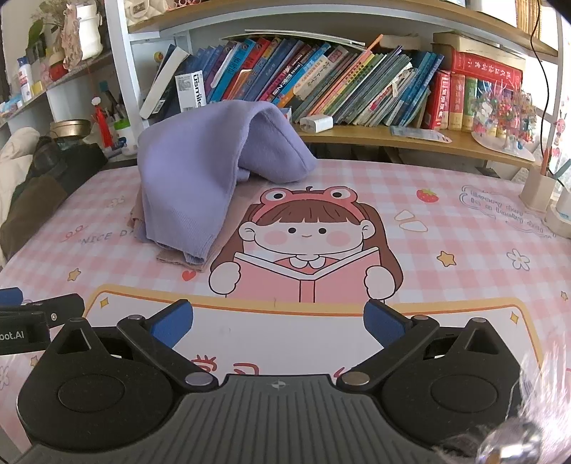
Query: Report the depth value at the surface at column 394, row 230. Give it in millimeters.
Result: 312
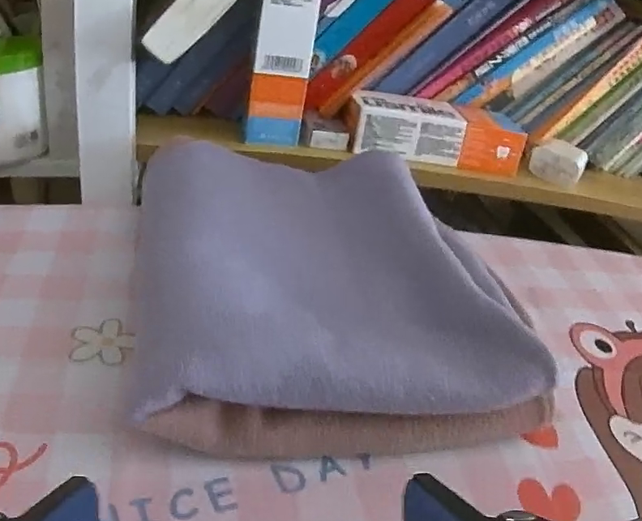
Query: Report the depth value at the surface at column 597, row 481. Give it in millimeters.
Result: 268
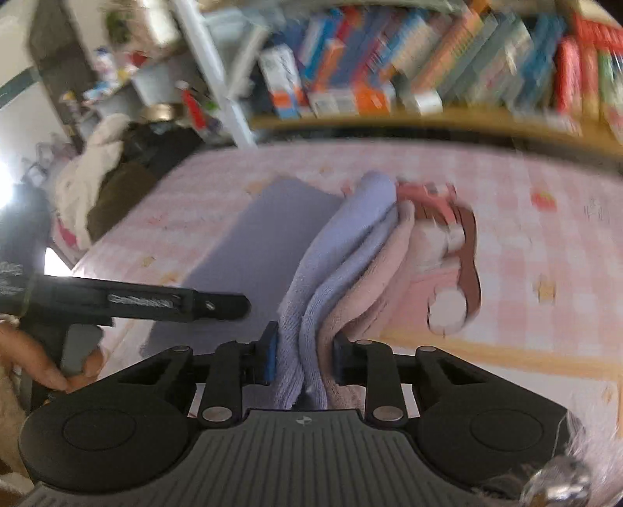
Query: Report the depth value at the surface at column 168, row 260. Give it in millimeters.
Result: 376
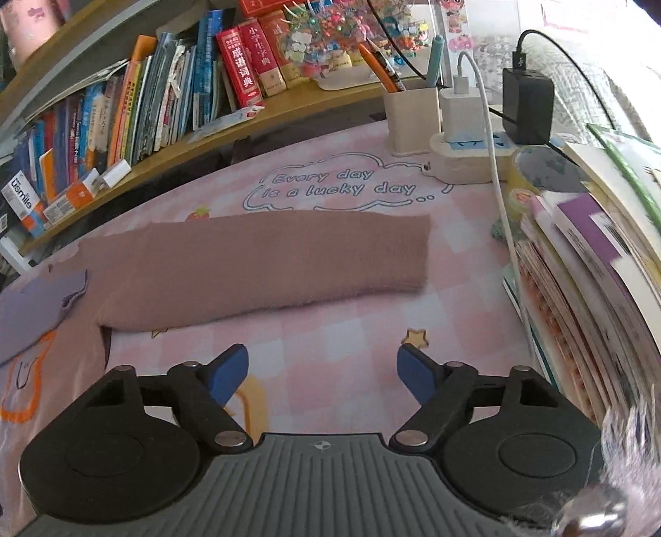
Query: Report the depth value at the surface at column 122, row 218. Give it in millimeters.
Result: 409
